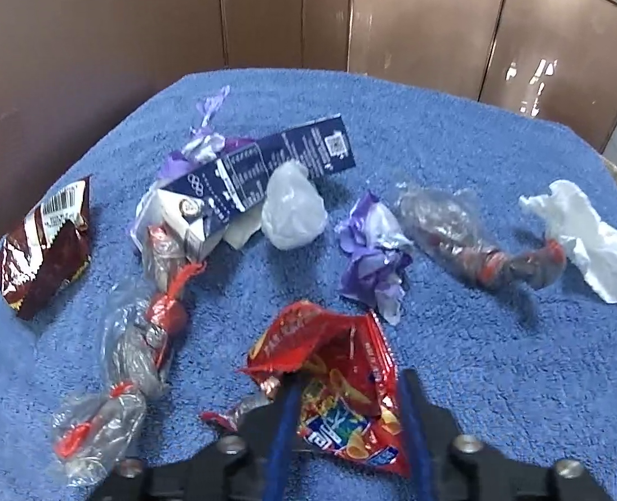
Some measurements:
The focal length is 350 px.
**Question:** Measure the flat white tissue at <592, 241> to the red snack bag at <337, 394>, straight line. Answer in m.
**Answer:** Best guess: 0.196 meters.

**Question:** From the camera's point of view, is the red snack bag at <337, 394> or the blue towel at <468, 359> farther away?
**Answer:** The blue towel sits farther back.

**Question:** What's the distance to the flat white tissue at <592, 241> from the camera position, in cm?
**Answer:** Close to 17.2 centimeters.

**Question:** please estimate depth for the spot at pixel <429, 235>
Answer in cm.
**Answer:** It's 19.8 centimeters away.

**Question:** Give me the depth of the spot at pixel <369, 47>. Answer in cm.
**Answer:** The camera is 97.9 centimeters from the spot at pixel <369, 47>.

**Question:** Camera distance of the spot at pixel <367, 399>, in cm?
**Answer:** Roughly 10.9 centimeters.

